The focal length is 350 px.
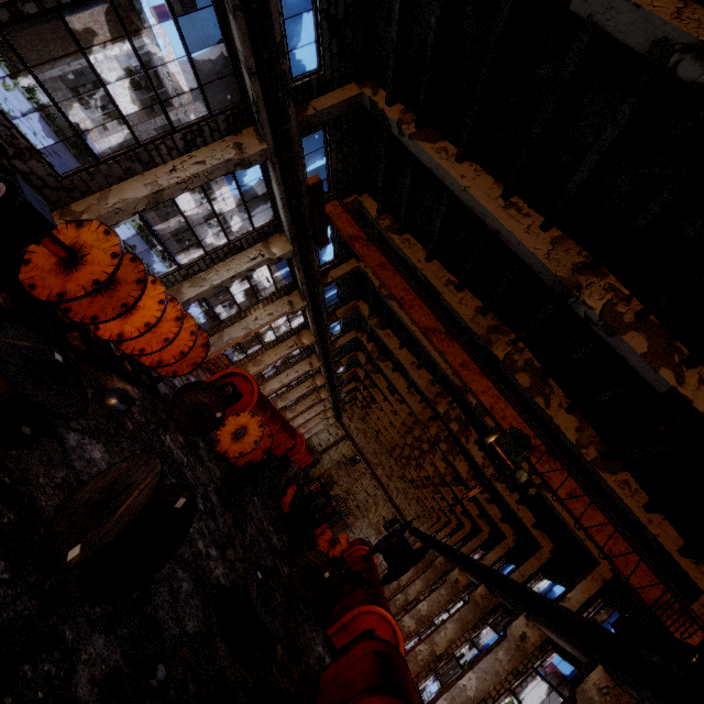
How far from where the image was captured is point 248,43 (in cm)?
784

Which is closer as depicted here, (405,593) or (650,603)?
(650,603)

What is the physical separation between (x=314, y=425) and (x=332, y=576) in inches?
1249

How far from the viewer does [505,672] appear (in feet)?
41.3

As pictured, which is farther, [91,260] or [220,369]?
[220,369]

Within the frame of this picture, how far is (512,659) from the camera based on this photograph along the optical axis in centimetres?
1273

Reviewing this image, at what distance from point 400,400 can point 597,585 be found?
56.8 feet

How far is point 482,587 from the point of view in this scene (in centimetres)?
1745

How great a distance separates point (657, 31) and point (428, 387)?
1778cm

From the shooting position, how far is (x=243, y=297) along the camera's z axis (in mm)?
48812

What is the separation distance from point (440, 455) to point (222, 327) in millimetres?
19955

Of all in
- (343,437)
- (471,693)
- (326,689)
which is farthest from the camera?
(343,437)

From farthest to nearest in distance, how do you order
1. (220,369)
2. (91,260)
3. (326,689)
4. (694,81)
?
(220,369) → (326,689) → (91,260) → (694,81)

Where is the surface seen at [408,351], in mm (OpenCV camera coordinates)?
(3576, -35, 22219)

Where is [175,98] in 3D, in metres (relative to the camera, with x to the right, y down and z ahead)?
(-12.91, -18.54, 25.73)

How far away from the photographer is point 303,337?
22641 millimetres

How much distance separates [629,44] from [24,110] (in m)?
24.9

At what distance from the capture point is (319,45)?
976 centimetres

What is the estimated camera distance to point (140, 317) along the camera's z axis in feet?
27.7

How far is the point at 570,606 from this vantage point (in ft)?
43.7

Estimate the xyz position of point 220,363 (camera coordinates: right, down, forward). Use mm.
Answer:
(-7539, 662, 20188)

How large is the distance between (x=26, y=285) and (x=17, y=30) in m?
5.35
